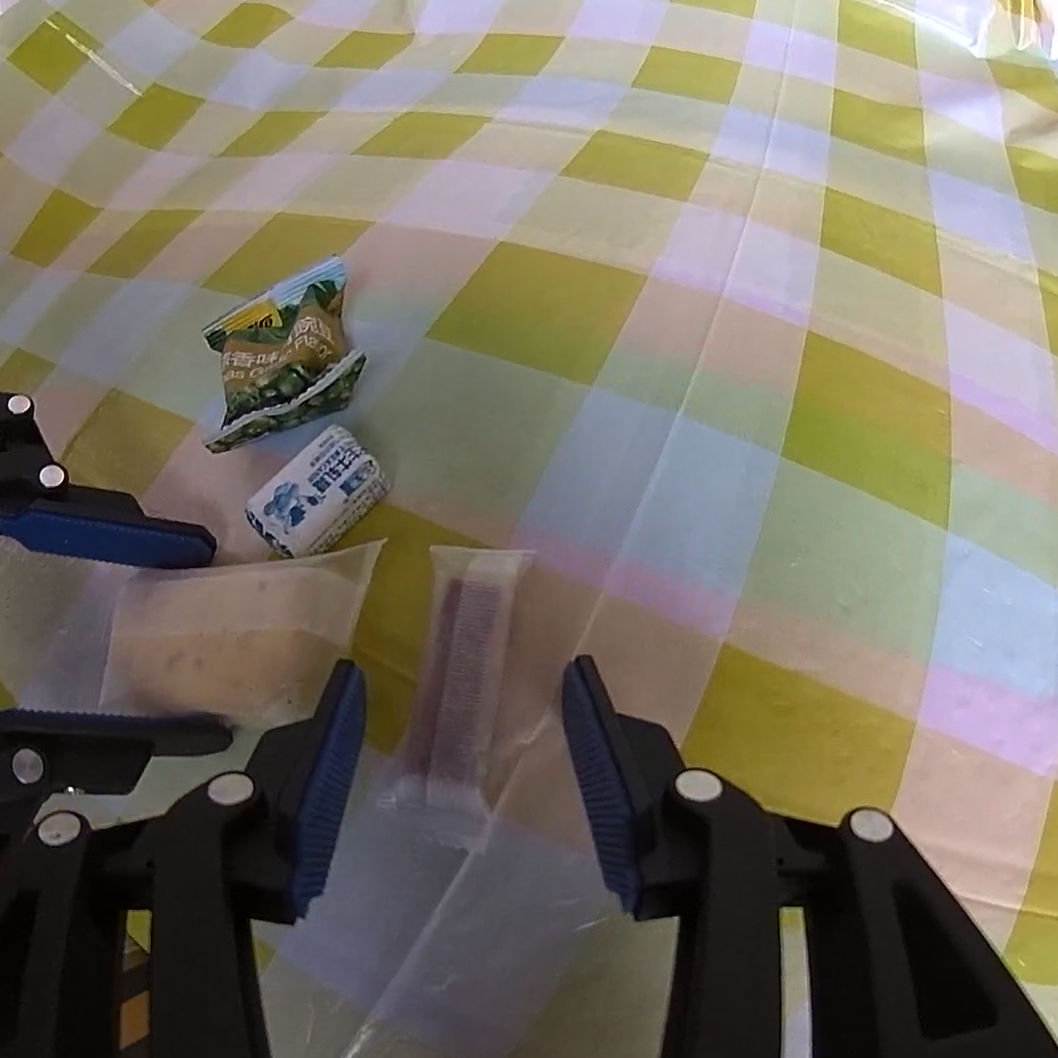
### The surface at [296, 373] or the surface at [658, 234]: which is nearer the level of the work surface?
The one that's lower is the surface at [658, 234].

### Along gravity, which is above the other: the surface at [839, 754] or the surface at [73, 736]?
The one that's higher is the surface at [73, 736].

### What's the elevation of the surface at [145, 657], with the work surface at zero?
The surface at [145, 657] is 1.6 centimetres above the work surface.

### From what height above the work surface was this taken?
The lens's height over the work surface is 13.1 centimetres.

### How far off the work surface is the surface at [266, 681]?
Relative to the work surface, the height of the surface at [266, 681] is 1.6 centimetres.

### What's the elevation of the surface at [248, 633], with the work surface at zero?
The surface at [248, 633] is 1.7 centimetres above the work surface.

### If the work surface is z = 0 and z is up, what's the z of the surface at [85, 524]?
The surface at [85, 524] is 3.4 centimetres above the work surface.

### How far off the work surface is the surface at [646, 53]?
The surface at [646, 53] is 1.5 centimetres above the work surface.

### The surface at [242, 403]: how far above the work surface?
Relative to the work surface, the height of the surface at [242, 403] is 2.0 centimetres.

